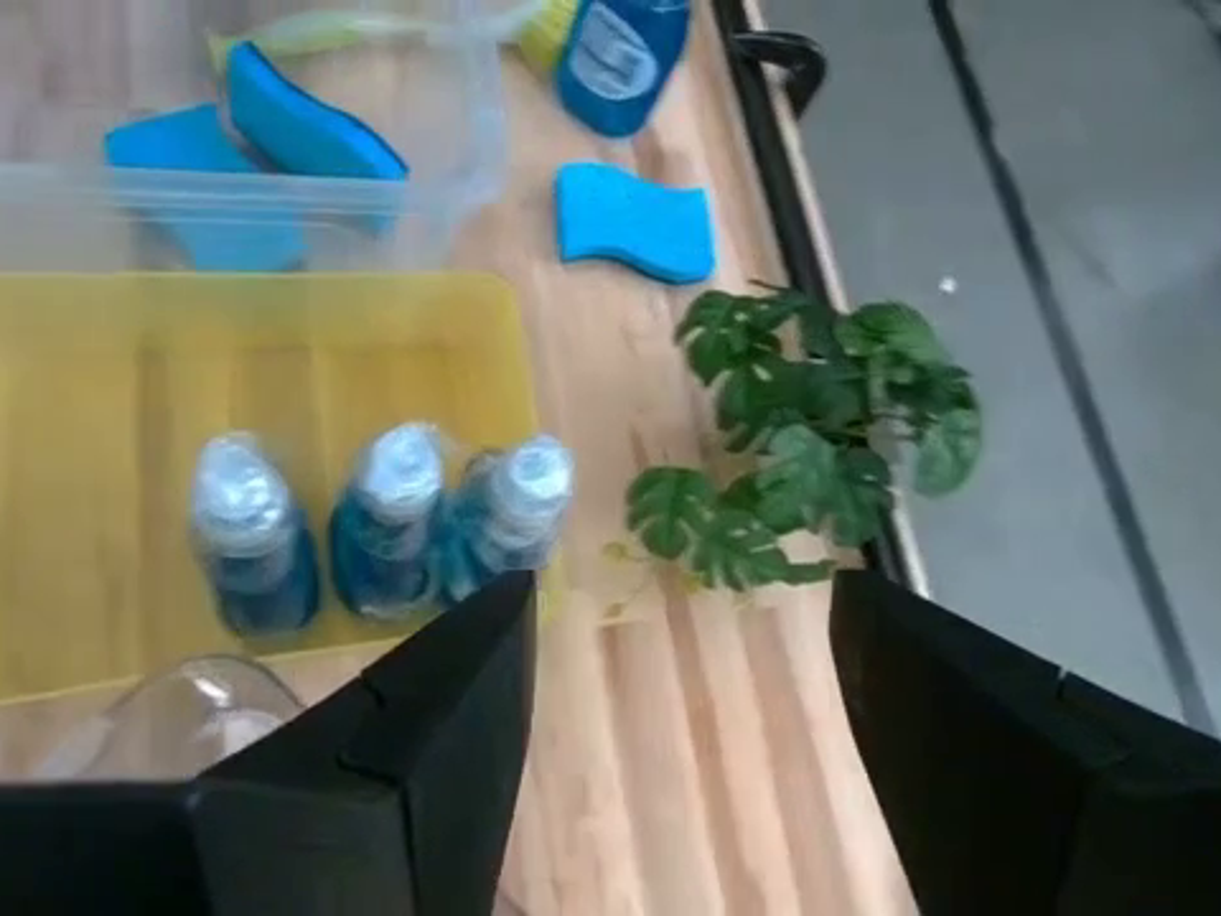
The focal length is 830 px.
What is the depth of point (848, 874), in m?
0.46
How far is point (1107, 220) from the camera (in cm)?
207.4
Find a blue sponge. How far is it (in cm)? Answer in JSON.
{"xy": [634, 220], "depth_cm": 53.7}
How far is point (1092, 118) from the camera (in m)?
2.20
